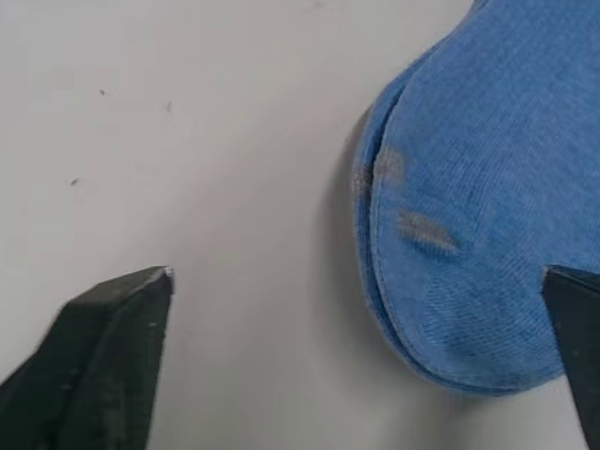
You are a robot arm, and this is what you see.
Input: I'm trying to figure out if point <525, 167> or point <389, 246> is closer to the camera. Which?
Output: Point <389, 246>.
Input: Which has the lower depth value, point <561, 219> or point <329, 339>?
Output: Point <329, 339>.
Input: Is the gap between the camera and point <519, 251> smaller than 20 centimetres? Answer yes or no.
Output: Yes.
